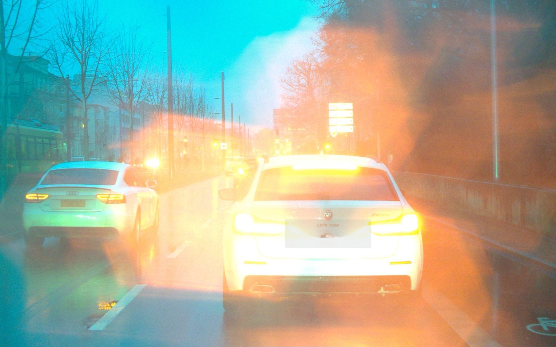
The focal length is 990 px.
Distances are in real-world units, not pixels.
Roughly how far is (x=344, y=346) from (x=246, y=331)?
804 millimetres

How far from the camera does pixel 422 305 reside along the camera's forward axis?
8087mm

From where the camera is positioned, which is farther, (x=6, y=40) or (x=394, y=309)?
(x=6, y=40)

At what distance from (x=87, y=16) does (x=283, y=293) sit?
25.0 meters

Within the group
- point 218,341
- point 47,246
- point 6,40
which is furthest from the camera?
point 6,40

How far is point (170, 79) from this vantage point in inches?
2050

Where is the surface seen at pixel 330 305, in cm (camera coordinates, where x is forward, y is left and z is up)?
(814, -44, -110)

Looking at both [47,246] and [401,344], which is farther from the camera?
[47,246]

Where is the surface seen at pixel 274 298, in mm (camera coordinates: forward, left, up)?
(8129, 13, -1046)

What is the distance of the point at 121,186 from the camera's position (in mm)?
15112

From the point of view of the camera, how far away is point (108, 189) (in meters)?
14.8

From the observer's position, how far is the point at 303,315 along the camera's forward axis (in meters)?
8.14

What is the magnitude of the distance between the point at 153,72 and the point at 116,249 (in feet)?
91.9

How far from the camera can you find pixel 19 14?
22.2 metres

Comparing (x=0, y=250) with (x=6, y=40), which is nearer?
(x=0, y=250)

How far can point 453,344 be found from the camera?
8.03 meters

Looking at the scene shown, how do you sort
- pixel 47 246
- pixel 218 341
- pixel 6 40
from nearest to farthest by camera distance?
pixel 218 341 < pixel 47 246 < pixel 6 40

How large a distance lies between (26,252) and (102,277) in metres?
1.22

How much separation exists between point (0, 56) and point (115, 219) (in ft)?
29.2

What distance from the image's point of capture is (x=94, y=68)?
3189cm

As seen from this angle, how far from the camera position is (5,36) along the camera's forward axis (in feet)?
72.3

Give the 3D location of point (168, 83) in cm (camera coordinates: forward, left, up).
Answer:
(5216, 566, 453)

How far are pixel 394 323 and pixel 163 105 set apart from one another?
1750 inches
